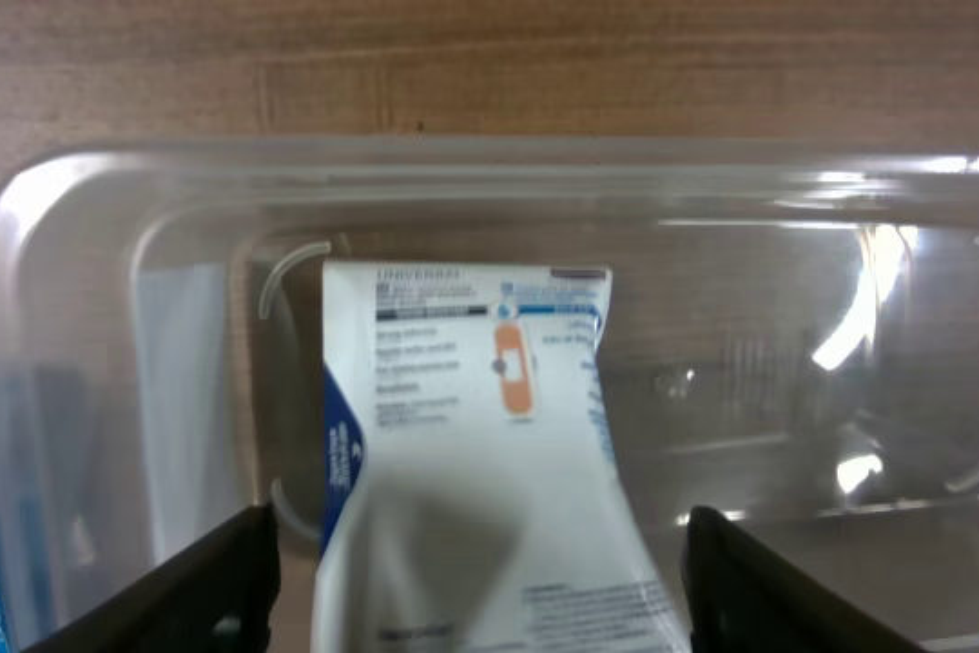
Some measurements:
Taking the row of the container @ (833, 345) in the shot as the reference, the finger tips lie below it.
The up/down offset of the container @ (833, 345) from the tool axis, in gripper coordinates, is 0.03 m down.
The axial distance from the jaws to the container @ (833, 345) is 0.12 m.
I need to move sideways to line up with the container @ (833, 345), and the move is 0.13 m right.
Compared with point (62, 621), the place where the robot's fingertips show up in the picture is higher.
